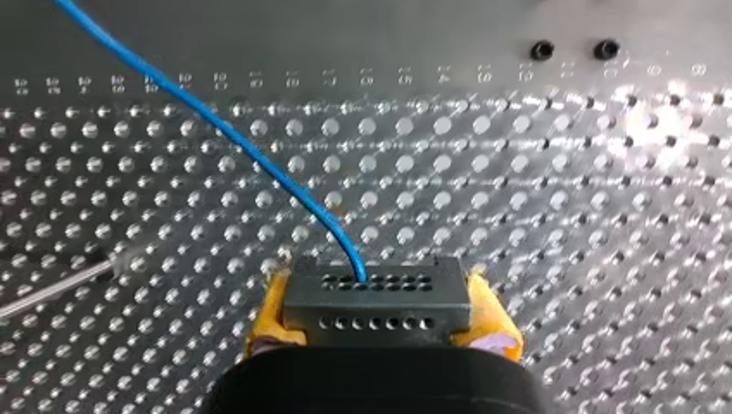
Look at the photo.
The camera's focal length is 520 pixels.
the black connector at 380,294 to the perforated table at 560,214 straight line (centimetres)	18.0
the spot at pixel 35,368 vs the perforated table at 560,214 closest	perforated table at 560,214
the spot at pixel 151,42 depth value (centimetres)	28.2
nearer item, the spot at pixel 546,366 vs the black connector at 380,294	black connector at 380,294
